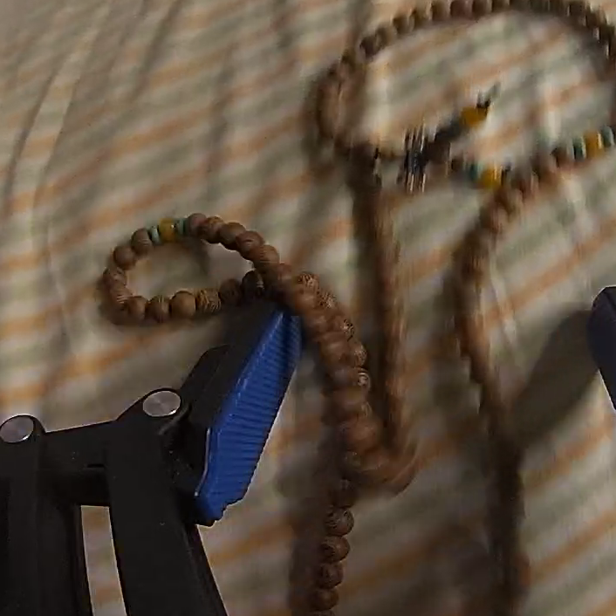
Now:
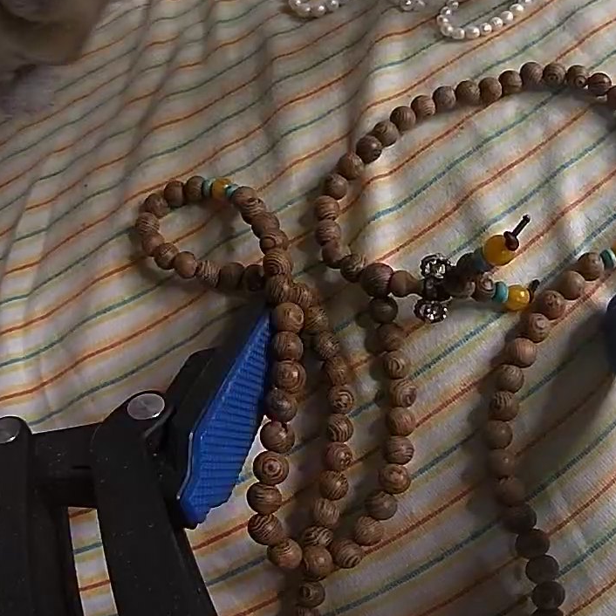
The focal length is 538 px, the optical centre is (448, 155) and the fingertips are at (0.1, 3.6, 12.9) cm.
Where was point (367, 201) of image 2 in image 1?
[366, 89]
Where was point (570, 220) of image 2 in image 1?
[546, 116]
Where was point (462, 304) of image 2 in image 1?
[440, 180]
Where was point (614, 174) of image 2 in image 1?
[588, 84]
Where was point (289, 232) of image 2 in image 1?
[293, 112]
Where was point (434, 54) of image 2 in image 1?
out of view
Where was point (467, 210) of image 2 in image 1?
[454, 103]
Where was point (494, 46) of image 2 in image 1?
out of view
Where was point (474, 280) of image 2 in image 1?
[451, 156]
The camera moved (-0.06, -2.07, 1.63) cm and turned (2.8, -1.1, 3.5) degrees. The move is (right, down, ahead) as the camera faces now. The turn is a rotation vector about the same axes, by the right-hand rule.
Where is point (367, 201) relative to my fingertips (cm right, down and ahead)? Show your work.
Same point in image 1: (366, 89)
Lens distortion: small
With the camera's turn undone = (366, 89) rotated by (-2.8, 1.1, -3.5) degrees = (374, 120)
Disparity in y = 120 − 201 = -81 px
Pixels from centre = 120 − 155 = -35 px
Depth = (focal length × move down − pixels from centre × move ahead) ÷ disparity = (538 × (-2.07) − (-35) × 1.63) ÷ (-81) = (-1113.66 − (-57.05)) ÷ (-81) = -1056.61 ÷ (-81) = 13.0 cm
Right of the camera = (x − centre x) × depth ÷ focal length = (367 − 448) × 13.0 ÷ 538 = -2.0 cm
Down from the camera = (y − centre y) × depth ÷ focal length = (201 − 155) × 13.0 ÷ 538 = 1.1 cm
Offset = (right, down, depth) − fingertips = (-2.0, 1.1, 13.0) − (0.1, 3.6, 12.9) = (-2.1, -2.5, 0.1) cm
Between the fingers? no
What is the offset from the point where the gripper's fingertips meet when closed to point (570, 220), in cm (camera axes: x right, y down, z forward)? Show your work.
Same point in image 1: (546, 116)
Lens distortion: small
With the camera's turn undone = (546, 116) rotated by (-2.8, 1.1, -3.5) degrees = (555, 136)
Disparity in y = 136 − 220 = -84 px
Pixels from centre = 136 − 155 = -19 px
Depth = (focal length × move down − pixels from centre × move ahead) ÷ disparity = (538 × (-2.07) − (-19) × 1.63) ÷ (-84) = (-1113.66 − (-30.97)) ÷ (-84) = -1082.69 ÷ (-84) = 12.9 cm
Right of the camera = (x − centre x) × depth ÷ focal length = (570 − 448) × 12.9 ÷ 538 = 2.9 cm
Down from the camera = (y − centre y) × depth ÷ focal length = (220 − 155) × 12.9 ÷ 538 = 1.6 cm
Offset = (right, down, depth) − fingertips = (2.9, 1.6, 12.9) − (0.1, 3.6, 12.9) = (2.8, -2.0, 0.0) cm
Between the fingers? no
